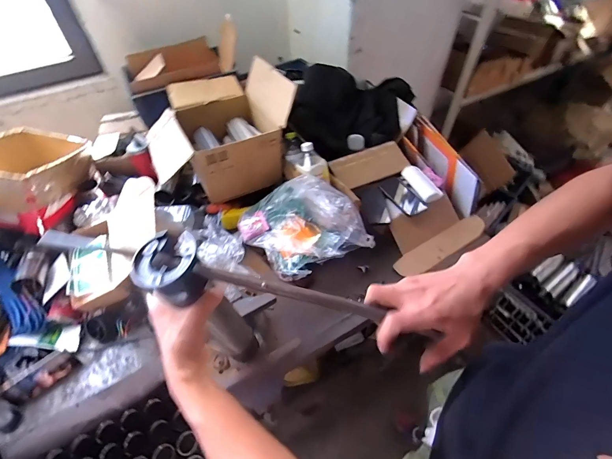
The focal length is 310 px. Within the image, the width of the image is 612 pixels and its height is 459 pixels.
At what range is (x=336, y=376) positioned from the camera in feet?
4.285

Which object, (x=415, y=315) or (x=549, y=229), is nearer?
(x=415, y=315)

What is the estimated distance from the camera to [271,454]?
0.332 metres

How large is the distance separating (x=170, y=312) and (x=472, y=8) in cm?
224.4

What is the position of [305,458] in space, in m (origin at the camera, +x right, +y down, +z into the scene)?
(-0.002, 0.907, 1.241)

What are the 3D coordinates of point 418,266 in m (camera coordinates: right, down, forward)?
(0.339, 0.112, 0.940)

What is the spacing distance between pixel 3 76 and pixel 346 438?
2036 mm

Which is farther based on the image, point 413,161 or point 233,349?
point 413,161

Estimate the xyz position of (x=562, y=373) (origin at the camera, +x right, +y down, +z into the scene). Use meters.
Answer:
(0.241, 0.135, 0.294)

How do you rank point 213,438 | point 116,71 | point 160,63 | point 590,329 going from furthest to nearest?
1. point 116,71
2. point 160,63
3. point 213,438
4. point 590,329

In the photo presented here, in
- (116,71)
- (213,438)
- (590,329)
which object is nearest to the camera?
(590,329)

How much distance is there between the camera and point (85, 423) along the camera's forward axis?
1.097 metres

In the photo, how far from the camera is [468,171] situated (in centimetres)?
97.6

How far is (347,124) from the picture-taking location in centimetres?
111.3

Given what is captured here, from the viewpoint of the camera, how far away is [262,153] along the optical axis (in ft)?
3.192

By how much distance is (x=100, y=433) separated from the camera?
1.060 metres

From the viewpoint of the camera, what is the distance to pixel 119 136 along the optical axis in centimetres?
124.1

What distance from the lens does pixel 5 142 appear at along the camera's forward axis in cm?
109.5

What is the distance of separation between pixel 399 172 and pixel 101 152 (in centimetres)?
112.4

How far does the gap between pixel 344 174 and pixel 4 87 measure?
1.446 m

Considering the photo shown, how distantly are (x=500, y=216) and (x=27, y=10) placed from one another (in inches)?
107.86

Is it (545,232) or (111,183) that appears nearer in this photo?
(545,232)

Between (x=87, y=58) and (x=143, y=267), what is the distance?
1398 mm
